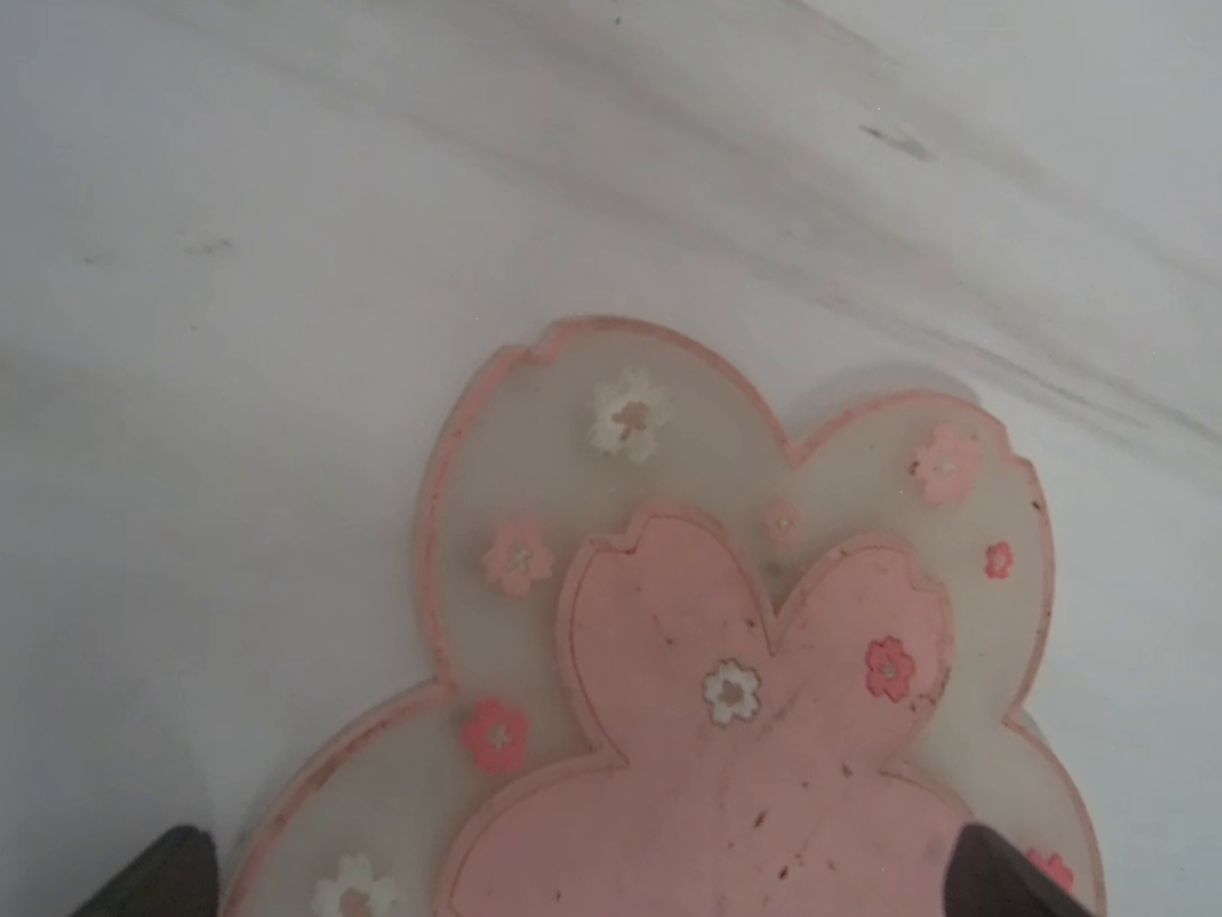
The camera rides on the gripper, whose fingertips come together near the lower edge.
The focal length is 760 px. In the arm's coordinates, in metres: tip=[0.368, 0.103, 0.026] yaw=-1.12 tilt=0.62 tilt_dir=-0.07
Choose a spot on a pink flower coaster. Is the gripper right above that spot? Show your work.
Pink flower coaster: pixel (581, 905)
Going straight down, the gripper lands at: (529, 818)
Error right in the picture ≈ 0.009 m
Error up in the picture ≈ -0.013 m
Picture right, in the arm's axes = (cos(yaw), sin(yaw)) = (cos(-1.12), sin(-1.12)) = (0.436, -0.900)
Picture up, in the arm's axes = (-sin(yaw), cos(yaw)) = (0.900, 0.436)
Move = error right · picture right + error up · picture up = 0.009 · (0.436, -0.900) + (-0.013) · (0.900, 0.436) = (-0.008, -0.014) m
Goal = tip + move = (0.368, 0.103) + (-0.008, -0.014) = (0.360, 0.089) m
Length of the move = √((-0.008)² + (-0.014)²) = 0.016 m
Lined up (within 0.02 m)? 0.016 < 0.02, so yes
